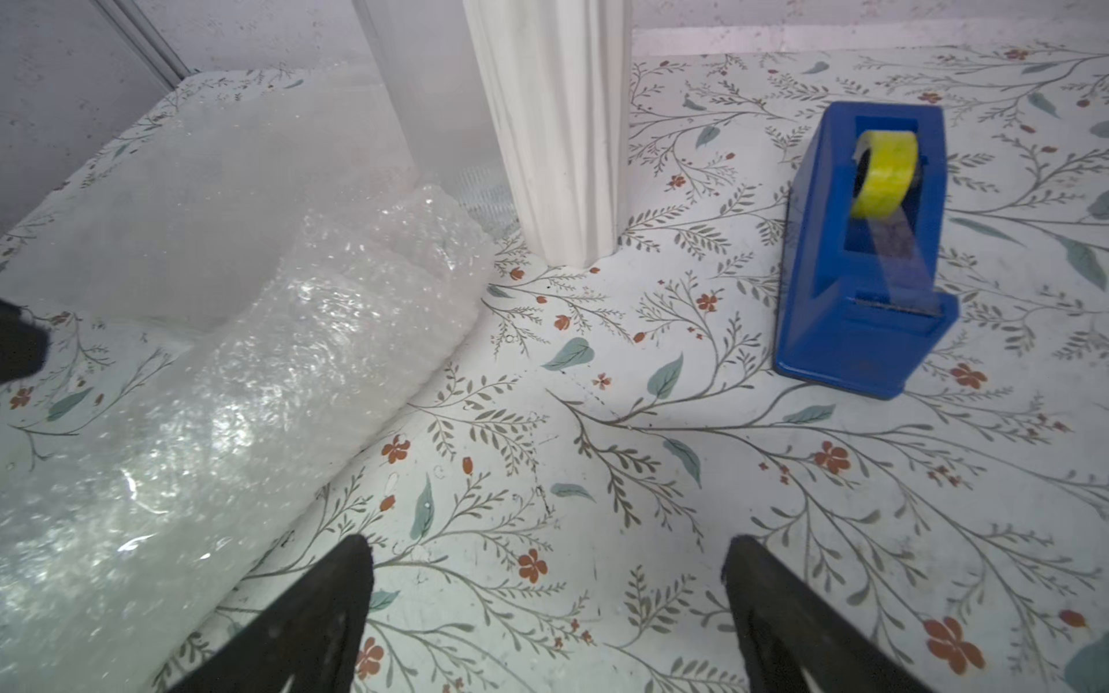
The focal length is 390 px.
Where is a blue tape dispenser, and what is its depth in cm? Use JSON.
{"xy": [864, 316], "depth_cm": 17.5}
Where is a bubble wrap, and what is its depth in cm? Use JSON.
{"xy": [148, 515], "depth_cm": 16.8}
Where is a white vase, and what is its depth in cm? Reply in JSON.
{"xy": [552, 49], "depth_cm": 17.1}
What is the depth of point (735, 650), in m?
0.170
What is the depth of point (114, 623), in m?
0.163
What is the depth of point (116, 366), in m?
0.309
